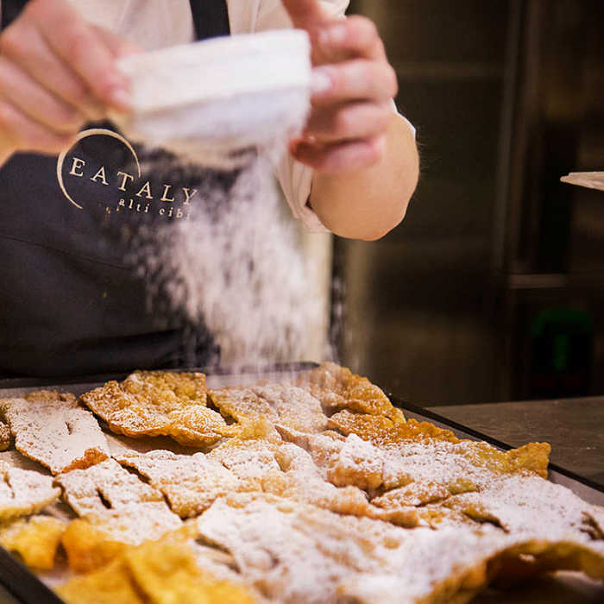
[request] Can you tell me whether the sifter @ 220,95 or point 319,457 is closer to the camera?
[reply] The sifter @ 220,95.
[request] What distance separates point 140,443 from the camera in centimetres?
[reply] 127.9 centimetres.
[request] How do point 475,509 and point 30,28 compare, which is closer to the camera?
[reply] Point 30,28.
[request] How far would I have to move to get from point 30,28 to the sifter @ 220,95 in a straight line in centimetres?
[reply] 15.4 centimetres.
